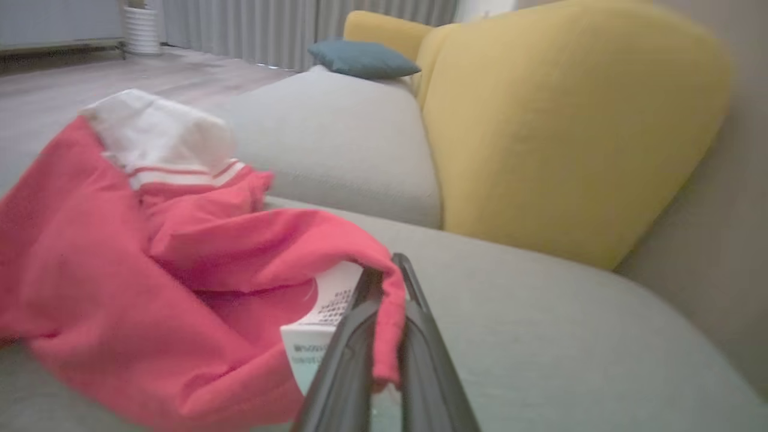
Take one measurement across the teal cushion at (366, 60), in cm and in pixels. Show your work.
Real size: about 54.0 cm
Edges: (312, 56), (416, 64)
Size in pixels = sqrt((416 - 312)^2 + (64 - 56)^2) = 104 px
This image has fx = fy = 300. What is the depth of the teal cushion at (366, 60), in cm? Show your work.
Depth = focal length * real size / size in pixels = 300 * 54.0 / 104 = 155.8 cm
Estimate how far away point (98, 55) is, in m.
2.27
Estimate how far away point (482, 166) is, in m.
0.48
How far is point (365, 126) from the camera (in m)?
0.72
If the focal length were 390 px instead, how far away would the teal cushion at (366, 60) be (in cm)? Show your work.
Depth = focal length * real size / size in pixels = 390 * 54.0 / 104 = 202.5 cm
